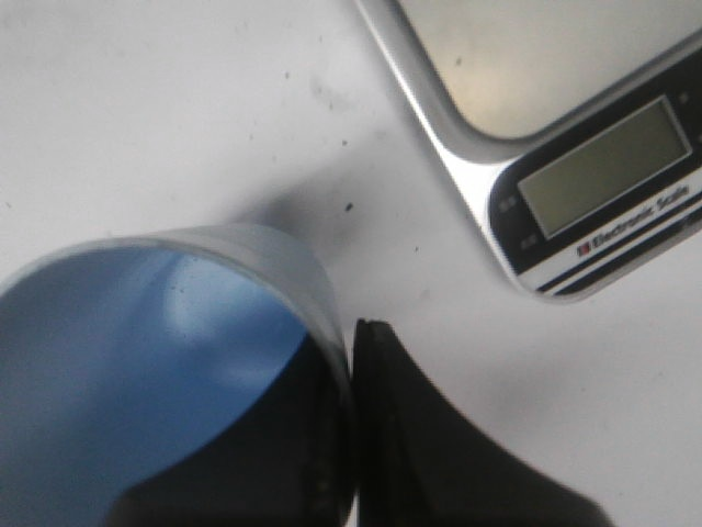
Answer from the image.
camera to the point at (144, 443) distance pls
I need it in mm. Maybe 140 mm.
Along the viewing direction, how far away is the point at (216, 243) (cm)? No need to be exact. 15 cm or so.
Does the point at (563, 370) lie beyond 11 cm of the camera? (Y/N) Y.
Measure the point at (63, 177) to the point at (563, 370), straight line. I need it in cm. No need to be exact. About 20 cm apart.
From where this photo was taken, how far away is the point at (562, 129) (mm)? It's 167 mm away.
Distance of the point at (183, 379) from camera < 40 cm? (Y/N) Y.
